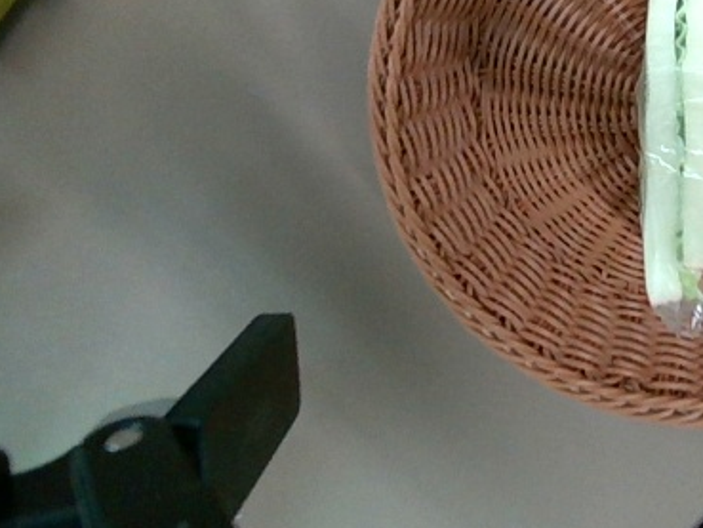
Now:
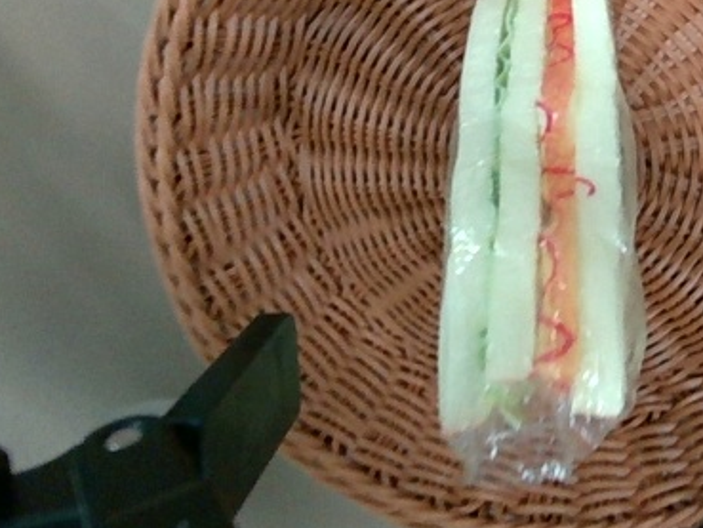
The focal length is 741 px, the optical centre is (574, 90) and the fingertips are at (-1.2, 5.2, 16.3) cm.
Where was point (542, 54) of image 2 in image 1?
out of view
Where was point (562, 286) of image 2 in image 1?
out of view
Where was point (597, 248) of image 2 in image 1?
out of view
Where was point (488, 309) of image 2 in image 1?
[682, 216]
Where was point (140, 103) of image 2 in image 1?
[375, 38]
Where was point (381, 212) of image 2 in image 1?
[549, 141]
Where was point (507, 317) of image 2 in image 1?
[697, 223]
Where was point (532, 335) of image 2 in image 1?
out of view
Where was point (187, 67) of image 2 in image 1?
[416, 14]
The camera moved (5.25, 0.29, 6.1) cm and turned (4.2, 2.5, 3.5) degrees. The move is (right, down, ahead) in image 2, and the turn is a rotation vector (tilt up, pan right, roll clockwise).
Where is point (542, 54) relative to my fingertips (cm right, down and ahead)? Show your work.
Same point in image 1: out of view, so can't triangulate
Depth by eye ≈ 23.6 cm
Right of the camera = (x − centre x) × depth / focal length = (542 − 574) × 23.6 / 741 = -1.0 cm
Down from the camera = (y − centre y) × depth / focal length = (54 − 90) × 23.6 / 741 = -1.1 cm
From the fingertips = (right, down, depth) − fingertips = (-1.0, -1.1, 23.6) − (-1.2, 5.2, 16.3) = (0.2, -6.3, 7.3) cm
Between the fingers? no
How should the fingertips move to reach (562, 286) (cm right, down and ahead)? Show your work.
Same point in image 1: out of view, so can't triangulate
Depth by eye ≈ 19.4 cm
Right of the camera = (x − centre x) × depth / focal length = (562 − 574) × 19.4 / 741 = -0.3 cm
Down from the camera = (y − centre y) × depth / focal length = (286 − 90) × 19.4 / 741 = 5.1 cm
From the fingertips = (right, down, depth) − fingertips = (-0.3, 5.1, 19.4) − (-1.2, 5.2, 16.3) = (0.9, -0.1, 3.1) cm
Between the fingers? no
